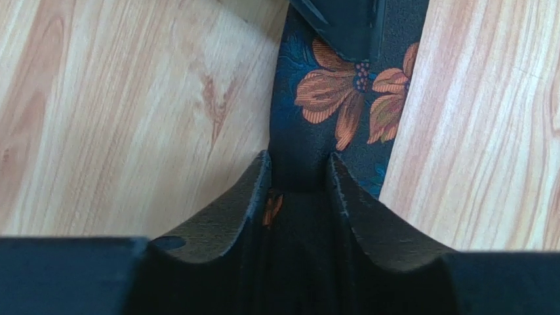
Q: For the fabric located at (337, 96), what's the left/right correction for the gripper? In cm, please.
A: right 1.3 cm
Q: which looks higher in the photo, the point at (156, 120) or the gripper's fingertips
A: the point at (156, 120)
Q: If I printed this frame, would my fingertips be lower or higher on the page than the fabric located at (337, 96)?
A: lower
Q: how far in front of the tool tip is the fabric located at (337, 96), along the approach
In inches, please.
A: 0.7 in
